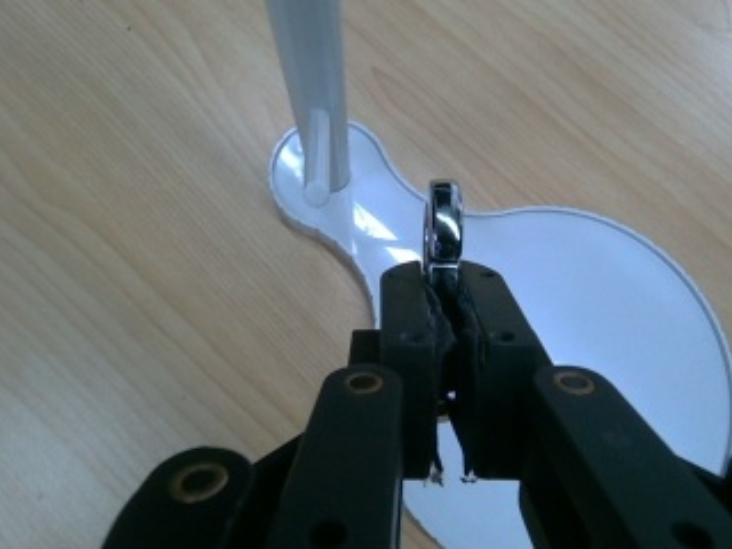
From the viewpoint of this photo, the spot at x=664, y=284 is 0.23 m away.
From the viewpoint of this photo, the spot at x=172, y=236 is 0.25 m away.
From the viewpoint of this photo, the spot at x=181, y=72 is 0.27 m away.
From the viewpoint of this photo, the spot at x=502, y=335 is 0.08 m away.
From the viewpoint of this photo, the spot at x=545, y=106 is 0.26 m away.
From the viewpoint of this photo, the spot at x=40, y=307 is 0.24 m away.
